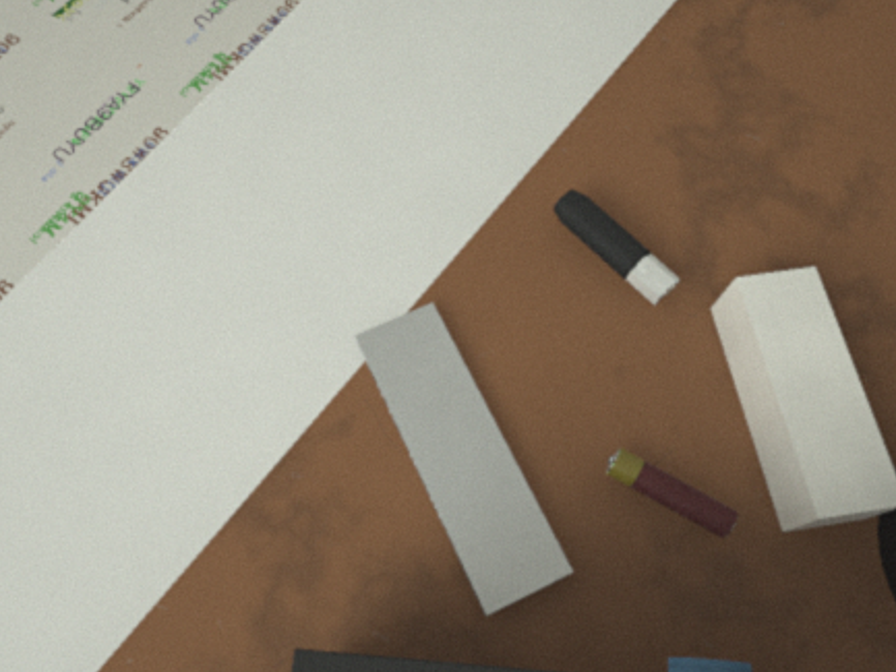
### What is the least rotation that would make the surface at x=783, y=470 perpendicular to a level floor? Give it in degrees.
0 deg

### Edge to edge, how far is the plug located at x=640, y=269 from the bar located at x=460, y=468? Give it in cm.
6.2 cm

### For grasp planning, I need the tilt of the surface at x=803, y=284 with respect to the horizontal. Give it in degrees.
0 deg

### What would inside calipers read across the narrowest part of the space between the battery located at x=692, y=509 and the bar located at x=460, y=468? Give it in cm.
2.7 cm

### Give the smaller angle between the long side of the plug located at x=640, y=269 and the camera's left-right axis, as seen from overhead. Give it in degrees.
47 deg

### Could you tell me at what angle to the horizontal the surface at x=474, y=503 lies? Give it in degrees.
0 deg

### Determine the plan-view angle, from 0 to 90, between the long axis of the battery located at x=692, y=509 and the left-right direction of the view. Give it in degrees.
30 deg

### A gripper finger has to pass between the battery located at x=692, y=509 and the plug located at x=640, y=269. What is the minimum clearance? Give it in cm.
6.0 cm

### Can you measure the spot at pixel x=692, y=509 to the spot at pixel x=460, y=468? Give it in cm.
7.9 cm

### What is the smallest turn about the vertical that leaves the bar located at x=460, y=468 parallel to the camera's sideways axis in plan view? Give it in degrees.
64 deg

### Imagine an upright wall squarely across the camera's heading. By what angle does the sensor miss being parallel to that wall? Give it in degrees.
67 deg

